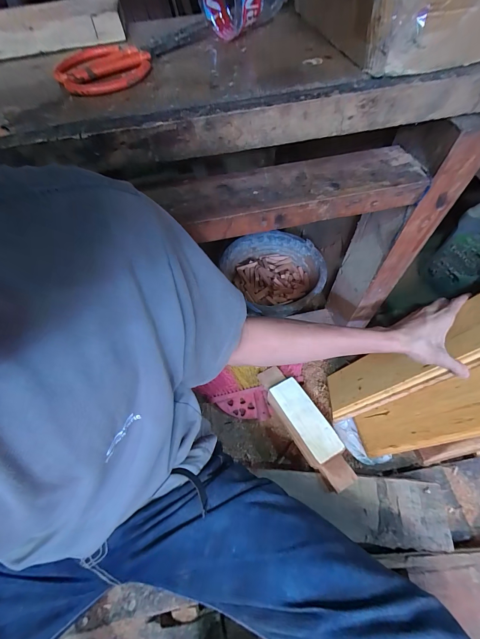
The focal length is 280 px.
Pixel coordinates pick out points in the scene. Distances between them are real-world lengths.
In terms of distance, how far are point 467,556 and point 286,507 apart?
0.335 m

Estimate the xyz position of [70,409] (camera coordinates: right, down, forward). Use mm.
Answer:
(-107, 57, 179)

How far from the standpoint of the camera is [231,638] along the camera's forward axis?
45.9cm

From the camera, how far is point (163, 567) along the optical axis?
38.5cm

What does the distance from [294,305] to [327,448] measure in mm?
281

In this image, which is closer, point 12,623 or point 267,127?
point 267,127

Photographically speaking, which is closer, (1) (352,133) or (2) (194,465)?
(1) (352,133)

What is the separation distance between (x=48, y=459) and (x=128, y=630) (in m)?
0.511

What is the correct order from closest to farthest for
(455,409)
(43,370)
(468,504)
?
(43,370)
(455,409)
(468,504)

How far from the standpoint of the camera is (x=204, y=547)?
0.375 meters

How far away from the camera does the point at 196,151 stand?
27.6 cm

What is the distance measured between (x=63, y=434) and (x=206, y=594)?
353 mm

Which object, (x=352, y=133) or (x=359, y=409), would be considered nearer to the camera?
(x=352, y=133)

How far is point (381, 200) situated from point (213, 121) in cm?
20.7

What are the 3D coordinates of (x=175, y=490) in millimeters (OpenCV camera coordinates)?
(-89, 236, 391)

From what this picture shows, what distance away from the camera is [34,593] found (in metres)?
0.374

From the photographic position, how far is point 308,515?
395mm

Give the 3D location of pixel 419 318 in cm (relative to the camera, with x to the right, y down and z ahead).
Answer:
(28.1, -0.1, 44.2)

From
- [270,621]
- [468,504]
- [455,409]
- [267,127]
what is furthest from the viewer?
[468,504]

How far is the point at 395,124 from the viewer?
0.942 ft

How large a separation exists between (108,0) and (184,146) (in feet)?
1.089

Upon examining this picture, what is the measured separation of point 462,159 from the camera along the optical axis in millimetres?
305

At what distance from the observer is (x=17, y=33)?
35.4cm
